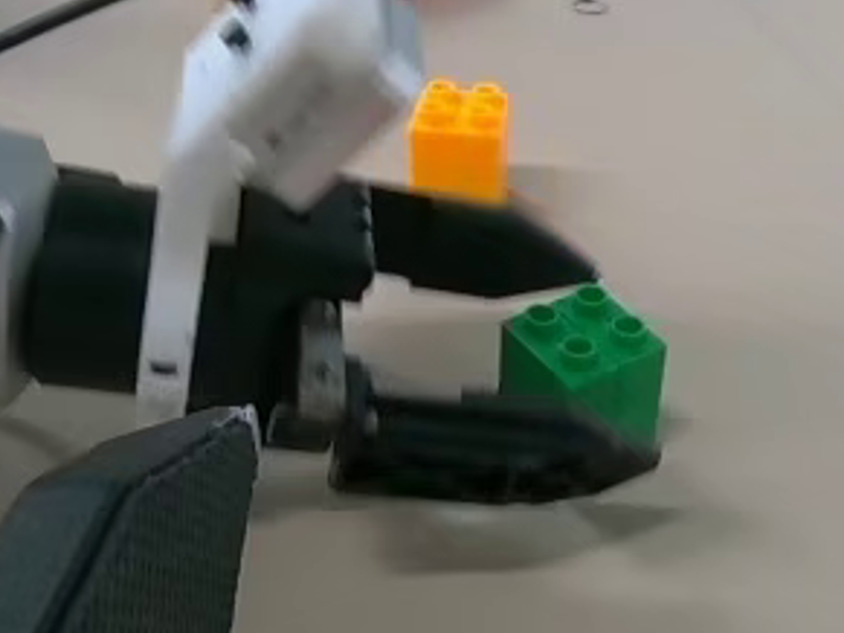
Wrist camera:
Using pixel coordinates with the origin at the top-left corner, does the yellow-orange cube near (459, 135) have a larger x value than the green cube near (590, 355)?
No.
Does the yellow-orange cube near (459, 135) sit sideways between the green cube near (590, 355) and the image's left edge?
Yes.
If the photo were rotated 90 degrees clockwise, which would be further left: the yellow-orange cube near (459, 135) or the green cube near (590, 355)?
The green cube.
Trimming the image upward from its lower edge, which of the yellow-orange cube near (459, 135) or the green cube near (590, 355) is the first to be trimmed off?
The green cube.
